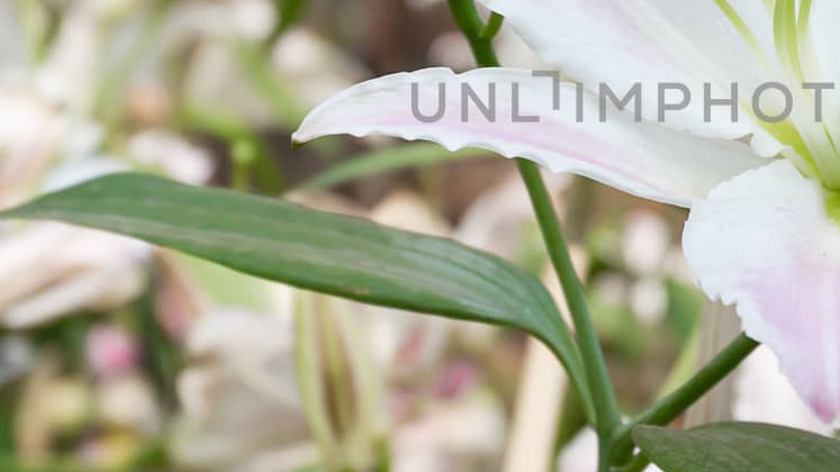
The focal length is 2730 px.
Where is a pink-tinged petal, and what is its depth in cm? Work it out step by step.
Location: (533, 128)
Edges: (321, 102), (746, 168)
Size in pixels = √((746 - 321)² + (168 - 102)²) = 430 px
Physical size ≈ 8.7 cm
Depth = focal length × physical size / size in pixels = 2730 × 8.7 / 430 = 55.2 cm
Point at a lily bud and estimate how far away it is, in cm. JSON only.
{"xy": [339, 383], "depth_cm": 82.2}
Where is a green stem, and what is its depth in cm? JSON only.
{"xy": [553, 246], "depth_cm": 61.7}
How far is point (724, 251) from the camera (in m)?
0.532
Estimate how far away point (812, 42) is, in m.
0.593
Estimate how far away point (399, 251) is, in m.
0.616
